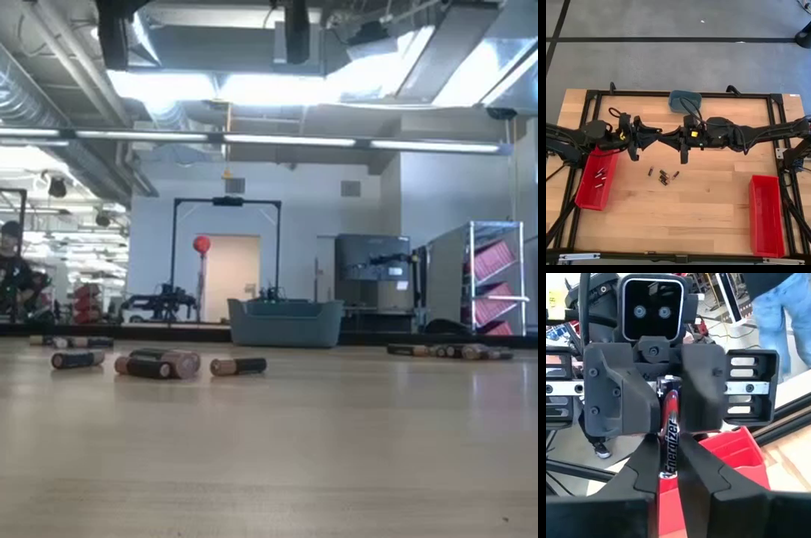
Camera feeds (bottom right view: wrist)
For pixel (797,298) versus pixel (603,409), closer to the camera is pixel (603,409).
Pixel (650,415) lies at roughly 3.7 inches from the camera.
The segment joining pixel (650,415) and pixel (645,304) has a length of 4.4 inches.
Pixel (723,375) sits 6.3 inches from the camera.
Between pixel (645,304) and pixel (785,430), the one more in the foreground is pixel (645,304).
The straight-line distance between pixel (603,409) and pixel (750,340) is 136.2 inches.
